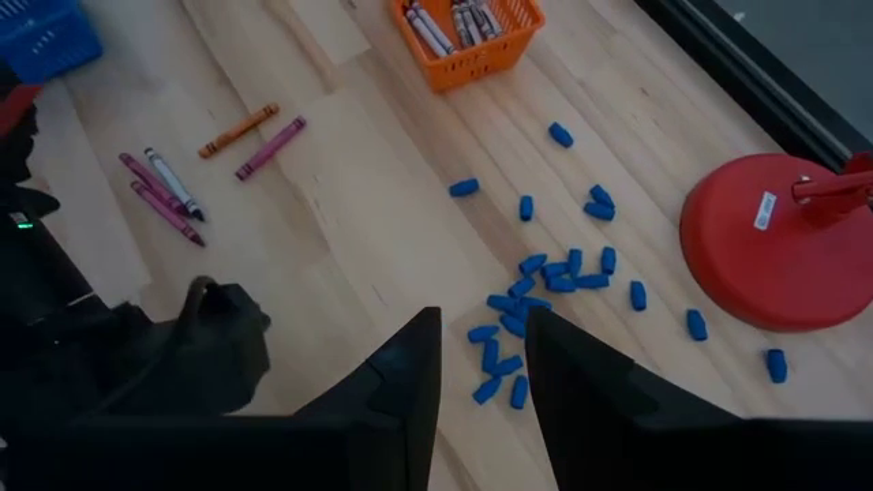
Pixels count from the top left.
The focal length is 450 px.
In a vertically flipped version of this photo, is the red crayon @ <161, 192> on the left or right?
Left
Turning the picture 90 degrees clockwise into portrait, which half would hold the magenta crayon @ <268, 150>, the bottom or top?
Top
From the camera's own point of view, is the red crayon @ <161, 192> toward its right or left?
Left
